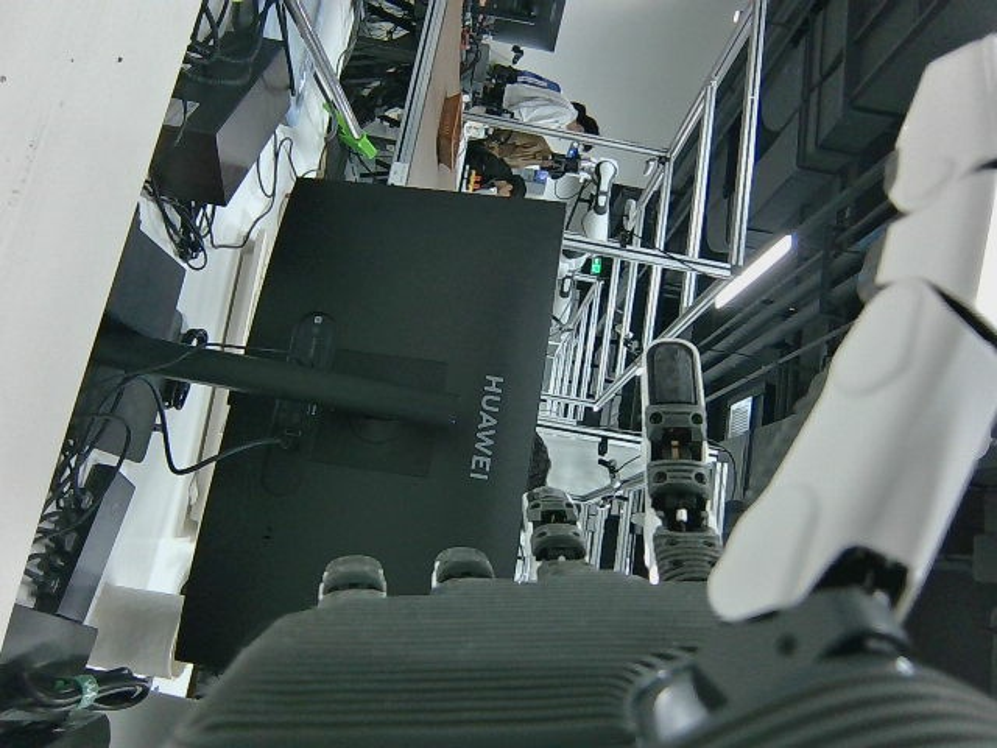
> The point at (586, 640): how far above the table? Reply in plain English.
It's 28.2 cm up.
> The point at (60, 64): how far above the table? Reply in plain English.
It's 0.0 cm up.
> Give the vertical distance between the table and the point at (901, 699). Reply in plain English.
Its height is 30.8 cm.
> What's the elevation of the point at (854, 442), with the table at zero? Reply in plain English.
It's 30.8 cm up.
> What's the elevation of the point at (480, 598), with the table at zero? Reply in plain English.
Its height is 26.8 cm.
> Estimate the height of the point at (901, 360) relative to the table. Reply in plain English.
It's 31.3 cm up.
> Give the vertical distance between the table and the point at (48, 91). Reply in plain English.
Its height is 0.0 cm.
